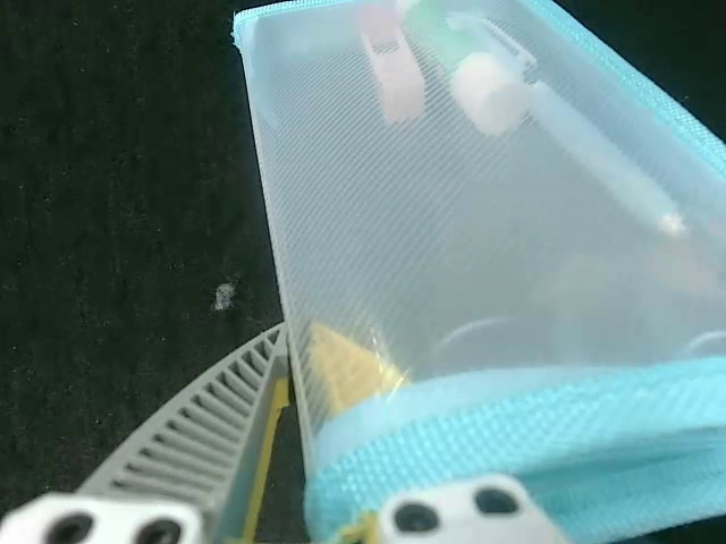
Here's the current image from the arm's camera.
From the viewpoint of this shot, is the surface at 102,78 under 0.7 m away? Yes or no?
yes
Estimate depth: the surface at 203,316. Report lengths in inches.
10 in
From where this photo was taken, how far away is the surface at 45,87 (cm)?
28 cm
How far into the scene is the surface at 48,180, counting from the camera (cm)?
28 cm
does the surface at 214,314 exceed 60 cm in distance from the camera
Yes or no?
no
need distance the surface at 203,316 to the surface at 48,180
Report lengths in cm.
11 cm
